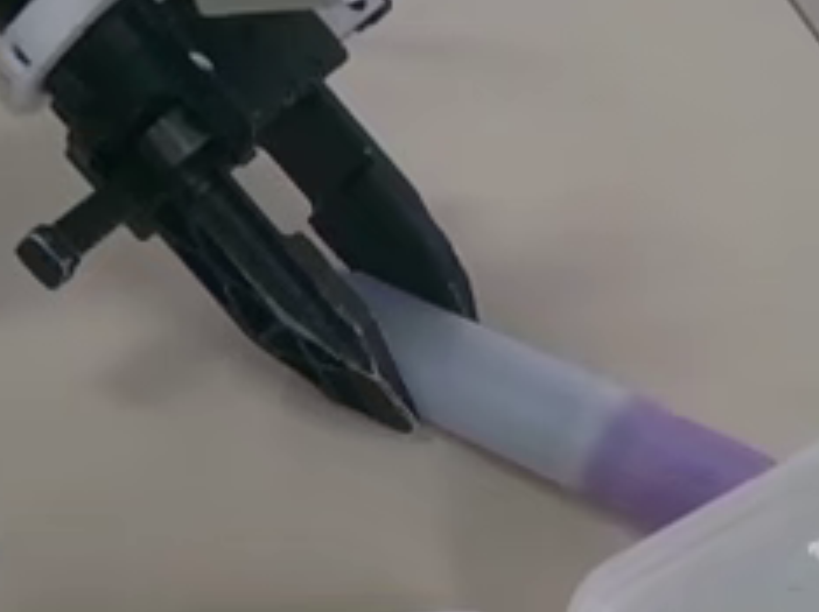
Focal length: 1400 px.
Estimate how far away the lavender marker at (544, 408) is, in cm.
32.4
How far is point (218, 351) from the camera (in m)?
0.324
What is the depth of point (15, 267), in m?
0.337
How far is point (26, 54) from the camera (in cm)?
28.3
